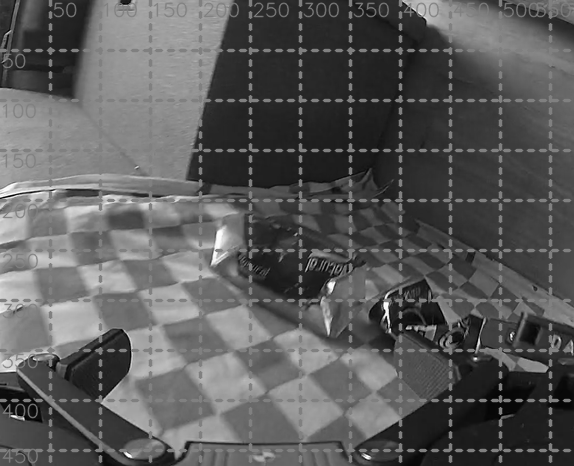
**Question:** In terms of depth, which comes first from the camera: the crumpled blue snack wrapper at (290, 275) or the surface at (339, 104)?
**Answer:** The closer one is the crumpled blue snack wrapper at (290, 275).

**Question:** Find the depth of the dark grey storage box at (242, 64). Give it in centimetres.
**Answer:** It's 42.1 centimeters away.

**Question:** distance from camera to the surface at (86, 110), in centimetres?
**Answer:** I'd estimate 76.1 centimeters.

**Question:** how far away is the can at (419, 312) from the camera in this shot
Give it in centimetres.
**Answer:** I'd say 32.2 centimeters.

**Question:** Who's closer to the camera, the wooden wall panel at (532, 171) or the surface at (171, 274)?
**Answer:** The surface at (171, 274) sits closer.

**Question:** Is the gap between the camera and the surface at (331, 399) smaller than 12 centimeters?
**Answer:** no

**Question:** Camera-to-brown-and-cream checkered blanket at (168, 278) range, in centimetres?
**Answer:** I'd say 31.0 centimeters.

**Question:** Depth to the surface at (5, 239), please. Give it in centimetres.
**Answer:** Roughly 26.5 centimeters from the viewpoint.

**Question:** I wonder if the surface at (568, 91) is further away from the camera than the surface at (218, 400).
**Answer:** yes

